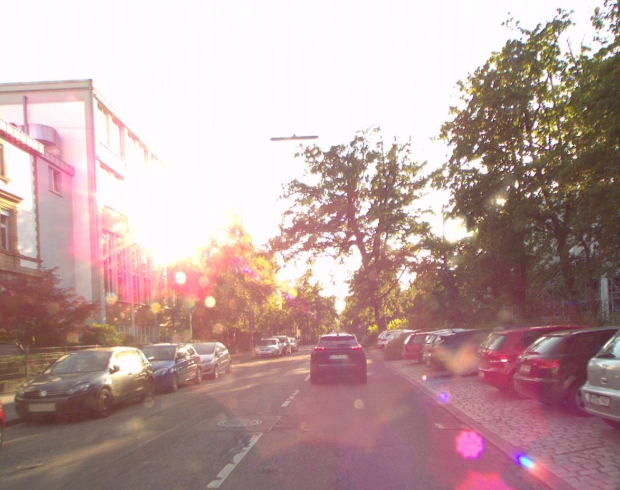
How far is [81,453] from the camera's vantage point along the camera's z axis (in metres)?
6.62

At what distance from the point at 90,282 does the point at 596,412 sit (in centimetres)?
3183

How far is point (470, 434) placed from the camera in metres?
7.42

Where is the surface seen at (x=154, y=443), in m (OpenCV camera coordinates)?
(-2.15, 2.70, 6.85)

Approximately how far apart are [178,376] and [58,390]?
589 cm

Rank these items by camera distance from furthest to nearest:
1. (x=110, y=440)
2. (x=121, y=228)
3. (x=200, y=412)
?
(x=121, y=228), (x=200, y=412), (x=110, y=440)

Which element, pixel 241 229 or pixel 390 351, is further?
pixel 241 229

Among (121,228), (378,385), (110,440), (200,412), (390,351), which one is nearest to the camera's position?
(110,440)

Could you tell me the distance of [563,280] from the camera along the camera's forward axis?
1771 cm

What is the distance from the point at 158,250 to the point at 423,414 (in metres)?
37.7

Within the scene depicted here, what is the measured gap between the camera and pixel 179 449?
6.36 metres

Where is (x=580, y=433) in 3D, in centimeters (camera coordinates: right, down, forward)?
(372, 253, 655)

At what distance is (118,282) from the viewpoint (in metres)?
36.5

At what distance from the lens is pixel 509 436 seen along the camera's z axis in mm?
6904

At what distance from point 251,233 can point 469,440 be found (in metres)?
43.0

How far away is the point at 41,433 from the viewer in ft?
28.2

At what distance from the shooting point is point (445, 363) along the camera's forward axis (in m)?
15.8

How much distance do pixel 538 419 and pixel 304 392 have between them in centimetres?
647

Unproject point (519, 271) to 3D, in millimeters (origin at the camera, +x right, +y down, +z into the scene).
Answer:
(9615, 1221, 23123)

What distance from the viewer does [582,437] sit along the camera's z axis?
6304 mm

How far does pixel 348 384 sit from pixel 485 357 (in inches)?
197

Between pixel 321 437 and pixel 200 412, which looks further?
pixel 200 412

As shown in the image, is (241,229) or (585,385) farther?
(241,229)
